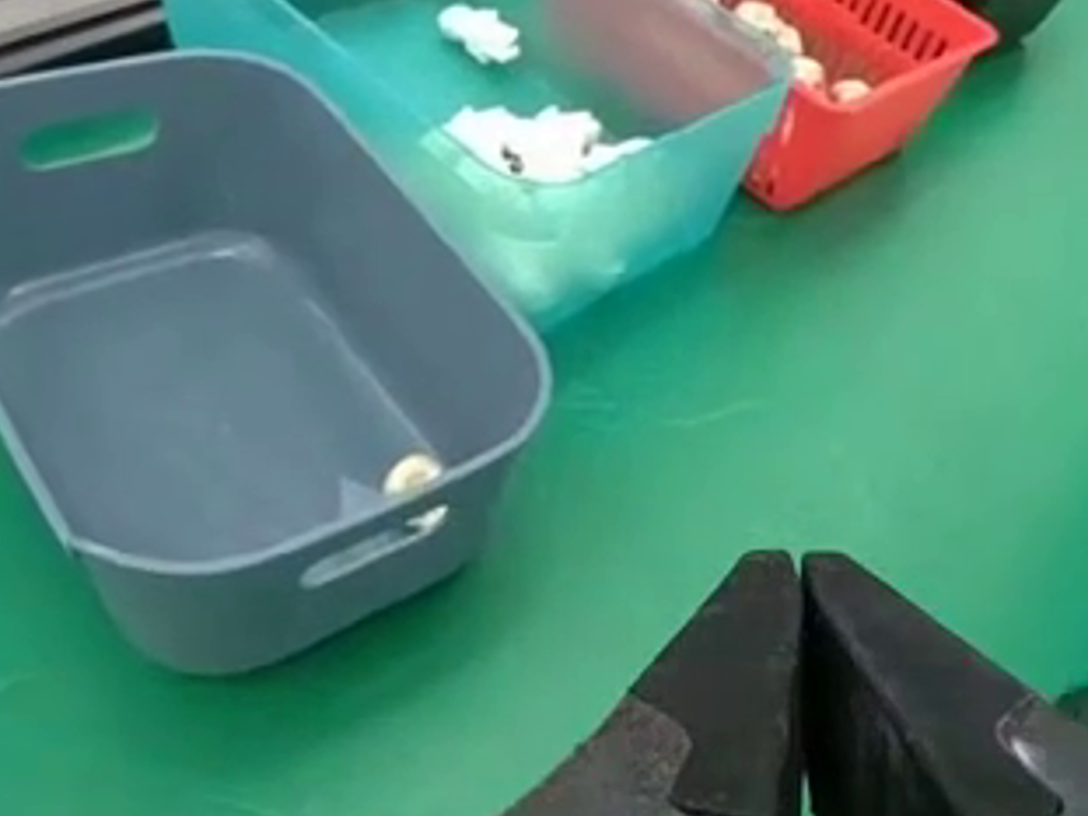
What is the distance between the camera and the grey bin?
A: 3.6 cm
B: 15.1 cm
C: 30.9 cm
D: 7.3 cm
C: 30.9 cm
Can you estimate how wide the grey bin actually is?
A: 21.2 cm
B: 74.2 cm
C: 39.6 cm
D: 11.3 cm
D: 11.3 cm
